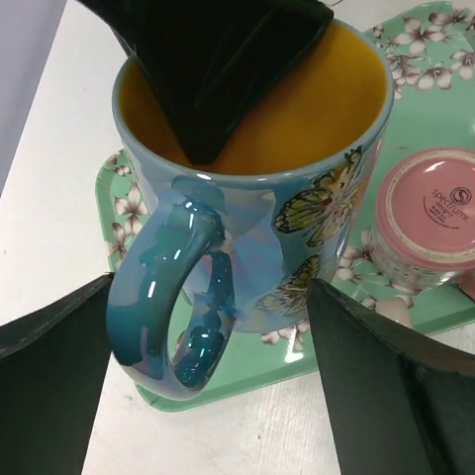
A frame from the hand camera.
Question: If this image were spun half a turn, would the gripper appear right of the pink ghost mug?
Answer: Yes.

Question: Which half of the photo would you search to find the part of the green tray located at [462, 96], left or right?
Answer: Right.

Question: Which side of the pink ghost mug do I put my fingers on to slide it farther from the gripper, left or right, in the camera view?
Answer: Left.

